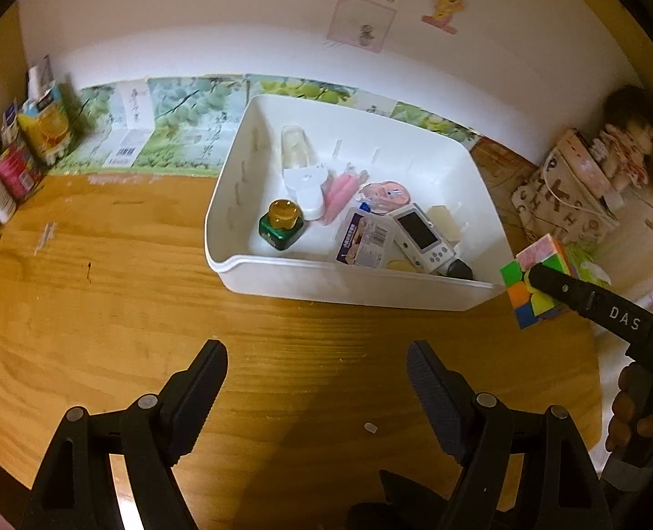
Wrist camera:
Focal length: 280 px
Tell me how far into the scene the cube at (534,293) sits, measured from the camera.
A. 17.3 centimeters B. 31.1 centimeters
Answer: A
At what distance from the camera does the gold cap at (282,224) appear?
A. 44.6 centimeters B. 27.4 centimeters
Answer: B
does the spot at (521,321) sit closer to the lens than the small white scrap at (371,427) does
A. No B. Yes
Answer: B
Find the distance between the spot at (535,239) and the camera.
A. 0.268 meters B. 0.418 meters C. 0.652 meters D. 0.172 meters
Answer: B
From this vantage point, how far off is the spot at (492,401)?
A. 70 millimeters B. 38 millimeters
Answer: A
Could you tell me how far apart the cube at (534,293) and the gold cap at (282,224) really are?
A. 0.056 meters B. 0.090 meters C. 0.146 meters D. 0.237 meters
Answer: D
